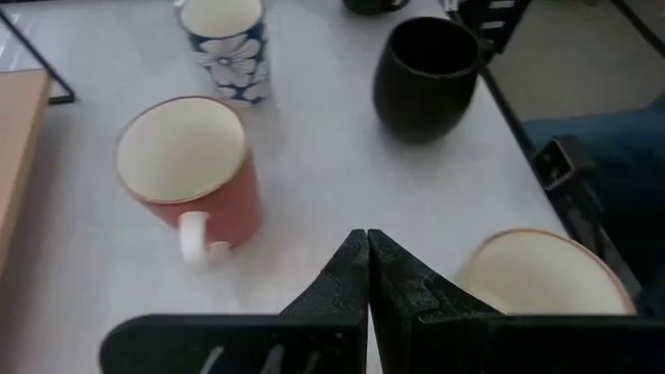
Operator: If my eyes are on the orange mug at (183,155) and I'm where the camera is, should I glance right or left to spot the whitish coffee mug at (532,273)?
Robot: Right.
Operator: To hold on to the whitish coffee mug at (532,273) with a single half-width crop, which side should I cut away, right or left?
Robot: Left.
